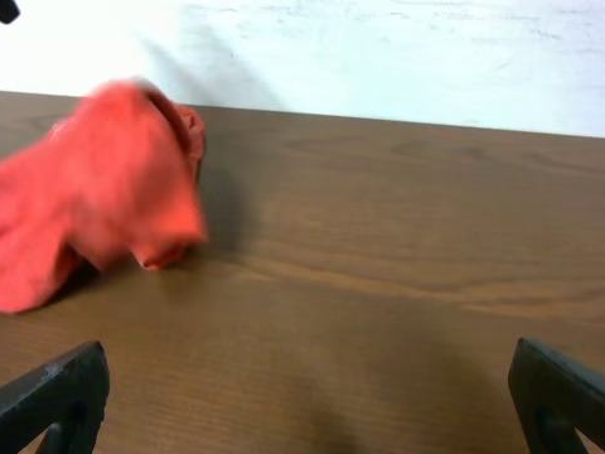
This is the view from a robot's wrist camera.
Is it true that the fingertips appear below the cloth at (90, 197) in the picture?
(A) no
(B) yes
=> B
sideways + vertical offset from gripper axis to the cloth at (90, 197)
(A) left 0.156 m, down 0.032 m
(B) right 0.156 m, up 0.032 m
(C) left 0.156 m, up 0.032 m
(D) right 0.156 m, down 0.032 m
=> A
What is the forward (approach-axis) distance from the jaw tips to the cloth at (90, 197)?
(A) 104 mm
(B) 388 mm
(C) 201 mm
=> C
